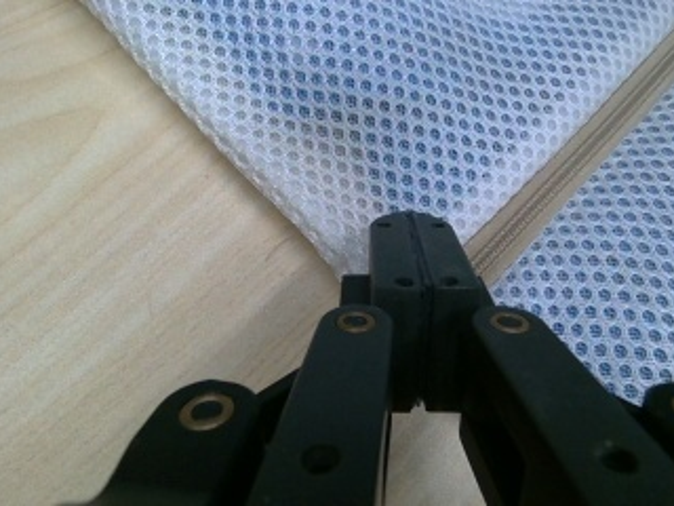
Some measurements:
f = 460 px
Give me the depth of the spot at (249,68). (Unit: inches) 4.7
How far is the spot at (281,87) from me, looking through this camera in inches? 4.7
Which sits further from the lens, the spot at (479,365) or the spot at (651,281)? spot at (651,281)
What is the true 3D distance from the spot at (651,281) to the spot at (281,87) in inches? 4.2
What's the distance to the spot at (415,479) from the camera position in inches? 4.0
